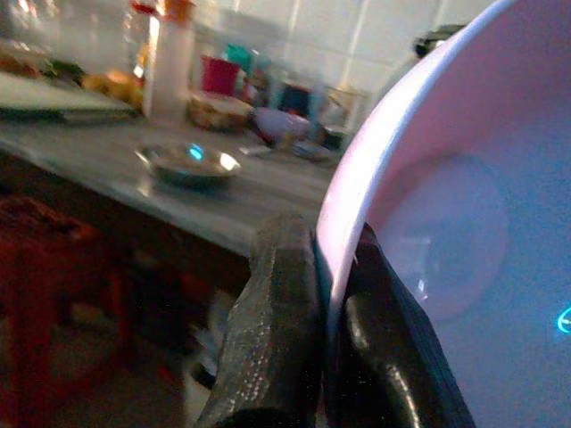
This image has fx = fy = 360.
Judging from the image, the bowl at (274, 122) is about 13 cm long.
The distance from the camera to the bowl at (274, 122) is 90 cm.
